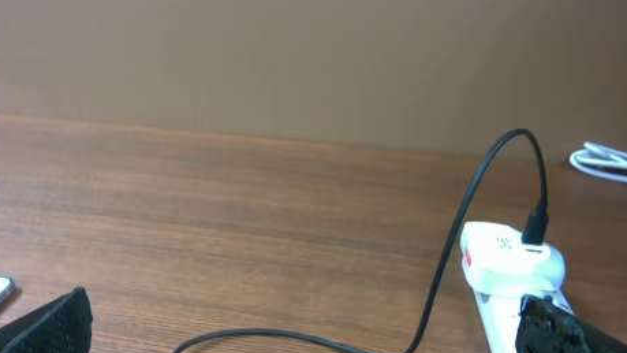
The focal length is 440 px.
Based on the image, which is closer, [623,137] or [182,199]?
[182,199]

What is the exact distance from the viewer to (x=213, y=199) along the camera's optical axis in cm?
49.1

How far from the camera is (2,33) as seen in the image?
1.994 feet

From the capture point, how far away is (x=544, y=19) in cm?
54.6

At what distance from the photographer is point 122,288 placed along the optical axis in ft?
1.181

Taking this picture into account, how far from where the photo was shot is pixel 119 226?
433 mm

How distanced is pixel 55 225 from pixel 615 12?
67.8 cm

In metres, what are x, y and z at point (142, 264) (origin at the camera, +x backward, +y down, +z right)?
(-0.387, 0.076, -0.149)

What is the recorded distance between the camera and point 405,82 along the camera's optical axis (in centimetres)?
59.8

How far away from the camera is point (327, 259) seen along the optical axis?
0.412 meters

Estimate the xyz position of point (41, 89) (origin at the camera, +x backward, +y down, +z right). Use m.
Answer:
(-0.645, -0.130, -0.406)

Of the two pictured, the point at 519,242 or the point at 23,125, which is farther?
the point at 23,125

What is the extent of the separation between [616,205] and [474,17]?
287 millimetres

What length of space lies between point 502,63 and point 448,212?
8.87 inches

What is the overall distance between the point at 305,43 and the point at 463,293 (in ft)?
1.207

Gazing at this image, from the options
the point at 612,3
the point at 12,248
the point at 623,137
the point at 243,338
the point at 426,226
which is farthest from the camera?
the point at 623,137

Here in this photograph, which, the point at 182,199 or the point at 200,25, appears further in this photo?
the point at 200,25

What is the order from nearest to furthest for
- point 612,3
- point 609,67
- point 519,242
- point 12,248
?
1. point 519,242
2. point 12,248
3. point 612,3
4. point 609,67

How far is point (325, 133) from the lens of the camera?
2.108 feet

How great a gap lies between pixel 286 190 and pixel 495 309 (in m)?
0.260

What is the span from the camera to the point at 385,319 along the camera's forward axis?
0.352m

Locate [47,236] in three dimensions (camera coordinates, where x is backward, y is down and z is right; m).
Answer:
(-0.413, 0.056, -0.250)

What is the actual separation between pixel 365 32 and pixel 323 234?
11.08 inches
